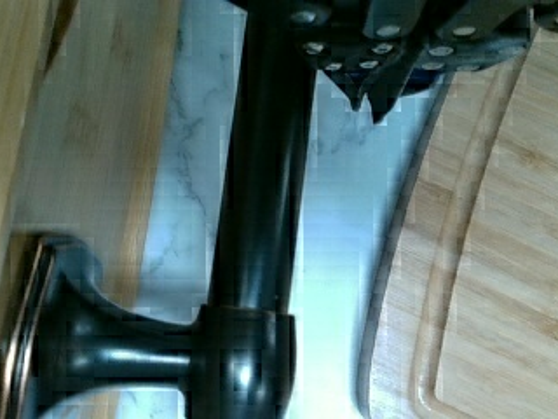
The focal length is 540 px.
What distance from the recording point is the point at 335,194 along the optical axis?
0.234m

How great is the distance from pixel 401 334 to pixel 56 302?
14.0 cm

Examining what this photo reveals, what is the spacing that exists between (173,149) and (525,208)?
0.491ft

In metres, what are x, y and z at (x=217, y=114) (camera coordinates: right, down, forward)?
(-0.028, -0.042, 0.238)

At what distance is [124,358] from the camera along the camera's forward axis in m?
0.116

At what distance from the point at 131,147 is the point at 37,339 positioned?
0.332 ft

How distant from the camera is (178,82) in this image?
239 mm

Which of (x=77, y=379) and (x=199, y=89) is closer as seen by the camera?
(x=77, y=379)

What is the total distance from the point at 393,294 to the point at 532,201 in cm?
7.0

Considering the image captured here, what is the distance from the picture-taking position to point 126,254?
207mm

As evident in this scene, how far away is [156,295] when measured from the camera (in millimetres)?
225

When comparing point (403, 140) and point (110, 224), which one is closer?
point (110, 224)

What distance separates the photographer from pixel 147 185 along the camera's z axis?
0.224 m

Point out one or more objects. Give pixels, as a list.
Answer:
- black bar handle [260, 175]

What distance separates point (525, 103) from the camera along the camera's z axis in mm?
229

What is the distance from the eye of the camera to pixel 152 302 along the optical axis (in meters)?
0.225

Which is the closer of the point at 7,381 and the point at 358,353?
the point at 7,381

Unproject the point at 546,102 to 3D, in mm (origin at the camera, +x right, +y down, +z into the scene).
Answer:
(112, -45, 230)
